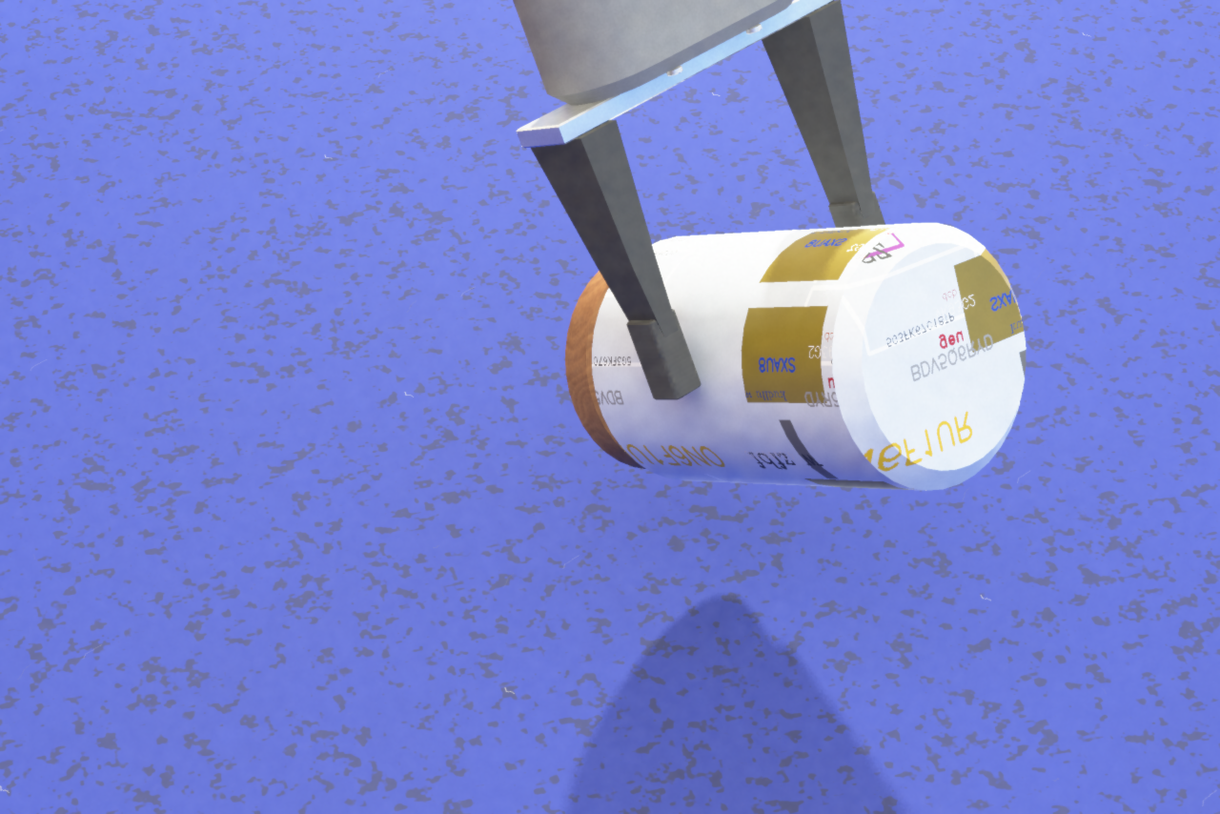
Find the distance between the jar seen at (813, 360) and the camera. 0.896 m
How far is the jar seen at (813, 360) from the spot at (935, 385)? 0.038 m
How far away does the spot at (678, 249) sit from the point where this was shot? 0.976 m
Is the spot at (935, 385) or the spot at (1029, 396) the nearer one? The spot at (935, 385)
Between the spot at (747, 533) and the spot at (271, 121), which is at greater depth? The spot at (271, 121)
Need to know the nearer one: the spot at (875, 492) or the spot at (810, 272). The spot at (810, 272)
